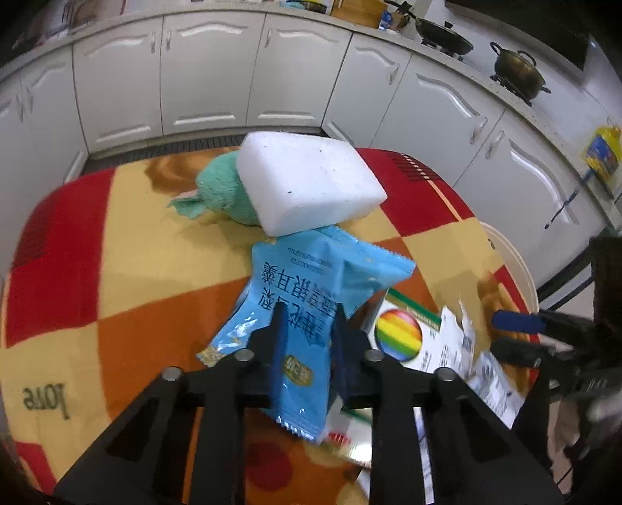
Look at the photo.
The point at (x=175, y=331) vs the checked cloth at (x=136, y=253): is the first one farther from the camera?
Nope.
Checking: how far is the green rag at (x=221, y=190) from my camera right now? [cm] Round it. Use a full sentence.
From the lens, the green rag at (x=221, y=190) is about 14 centimeters away.
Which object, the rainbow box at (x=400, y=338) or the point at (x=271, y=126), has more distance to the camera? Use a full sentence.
Depth comparison of the rainbow box at (x=400, y=338) and the point at (x=271, y=126): the farther is the point at (x=271, y=126).
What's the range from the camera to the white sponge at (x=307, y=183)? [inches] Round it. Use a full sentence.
From the lens, the white sponge at (x=307, y=183) is about 4 inches away.
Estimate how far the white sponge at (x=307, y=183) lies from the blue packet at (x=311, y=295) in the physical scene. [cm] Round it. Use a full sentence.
A string stretched from the blue packet at (x=311, y=295) to the white sponge at (x=307, y=183) would measure 5 centimeters.
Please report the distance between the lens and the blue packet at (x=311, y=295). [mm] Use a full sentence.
From the lens, the blue packet at (x=311, y=295) is about 116 millimeters away.
